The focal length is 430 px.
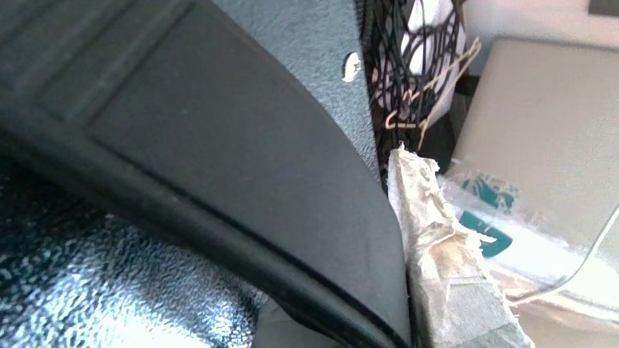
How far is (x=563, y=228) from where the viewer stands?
27.28 inches

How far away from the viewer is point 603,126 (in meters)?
0.717

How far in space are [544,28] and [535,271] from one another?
1.428 feet

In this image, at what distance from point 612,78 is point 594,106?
0.062 metres

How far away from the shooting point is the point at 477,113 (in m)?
0.815

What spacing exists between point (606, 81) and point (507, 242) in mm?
371

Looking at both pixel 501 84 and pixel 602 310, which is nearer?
pixel 602 310

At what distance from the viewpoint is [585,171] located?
0.708 m

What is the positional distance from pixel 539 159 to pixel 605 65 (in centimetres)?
20.9

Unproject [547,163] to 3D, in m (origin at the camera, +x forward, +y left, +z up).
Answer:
(0.738, -0.427, 0.020)

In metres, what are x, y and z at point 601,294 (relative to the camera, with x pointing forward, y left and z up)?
(0.610, -0.443, -0.183)

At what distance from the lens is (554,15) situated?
0.714 m

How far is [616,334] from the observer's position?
615 millimetres

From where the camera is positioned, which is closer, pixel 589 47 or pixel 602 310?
pixel 602 310

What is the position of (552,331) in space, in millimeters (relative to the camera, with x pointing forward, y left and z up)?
(651, -391, -254)

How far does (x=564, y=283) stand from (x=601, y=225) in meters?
0.149

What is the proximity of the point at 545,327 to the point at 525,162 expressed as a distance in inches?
11.27

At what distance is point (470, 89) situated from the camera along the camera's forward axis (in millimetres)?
840

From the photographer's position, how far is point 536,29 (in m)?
0.752

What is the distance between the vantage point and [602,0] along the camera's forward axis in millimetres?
657
